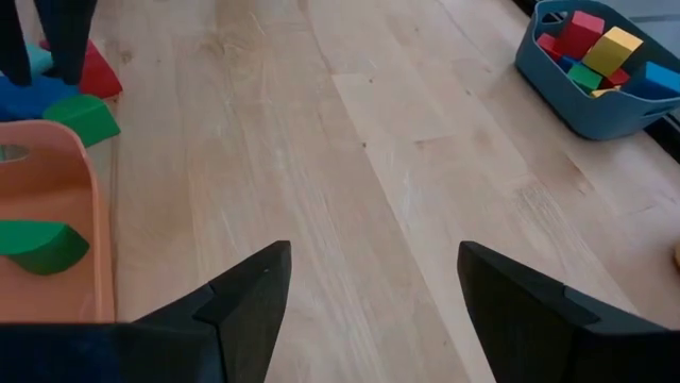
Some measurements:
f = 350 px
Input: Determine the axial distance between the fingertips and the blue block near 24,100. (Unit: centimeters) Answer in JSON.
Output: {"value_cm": 15.6}
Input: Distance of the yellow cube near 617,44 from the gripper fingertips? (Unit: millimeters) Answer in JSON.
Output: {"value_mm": 358}
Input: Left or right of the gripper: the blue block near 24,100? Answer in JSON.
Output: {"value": "left"}
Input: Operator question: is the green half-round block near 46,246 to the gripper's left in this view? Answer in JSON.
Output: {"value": true}
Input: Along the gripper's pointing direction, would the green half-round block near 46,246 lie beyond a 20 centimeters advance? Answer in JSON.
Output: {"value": false}
